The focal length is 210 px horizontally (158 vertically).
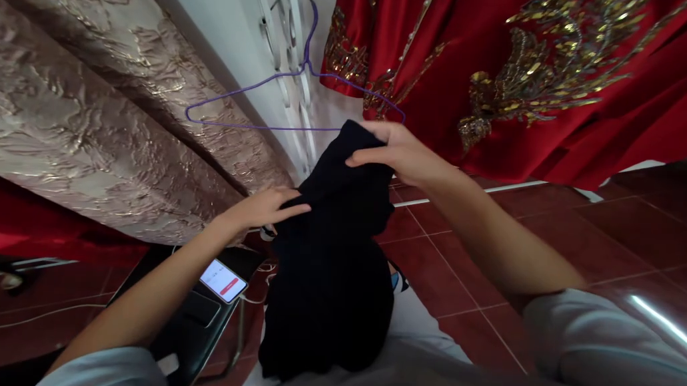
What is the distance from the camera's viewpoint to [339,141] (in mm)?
218

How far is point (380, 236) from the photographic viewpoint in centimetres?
108.7

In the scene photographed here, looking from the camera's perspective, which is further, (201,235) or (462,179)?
(201,235)

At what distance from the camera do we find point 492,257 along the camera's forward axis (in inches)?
10.80

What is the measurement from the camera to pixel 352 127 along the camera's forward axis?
0.210 meters

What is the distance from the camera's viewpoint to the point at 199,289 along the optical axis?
55.0 centimetres

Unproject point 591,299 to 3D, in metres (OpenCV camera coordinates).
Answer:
(0.235, 0.135, 0.253)

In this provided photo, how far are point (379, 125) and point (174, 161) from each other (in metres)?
0.395

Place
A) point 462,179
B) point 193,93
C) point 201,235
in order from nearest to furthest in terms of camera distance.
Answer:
point 462,179, point 201,235, point 193,93

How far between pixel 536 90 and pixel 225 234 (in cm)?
47.6

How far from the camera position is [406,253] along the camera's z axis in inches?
45.92

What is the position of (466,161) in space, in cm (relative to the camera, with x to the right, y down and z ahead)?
(20.7, -7.4, 39.9)

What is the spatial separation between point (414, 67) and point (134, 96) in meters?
0.493

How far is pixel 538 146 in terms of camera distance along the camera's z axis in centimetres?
33.3

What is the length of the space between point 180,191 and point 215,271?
0.360m

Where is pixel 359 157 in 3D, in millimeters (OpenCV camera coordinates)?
(14, -49, 217)

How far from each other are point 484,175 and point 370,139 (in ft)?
0.886

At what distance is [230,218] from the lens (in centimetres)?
31.0

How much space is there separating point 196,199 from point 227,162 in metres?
0.151

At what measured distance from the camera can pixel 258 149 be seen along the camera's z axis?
0.552 meters

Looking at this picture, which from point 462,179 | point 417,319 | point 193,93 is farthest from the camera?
point 417,319

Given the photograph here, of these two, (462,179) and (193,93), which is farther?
(193,93)
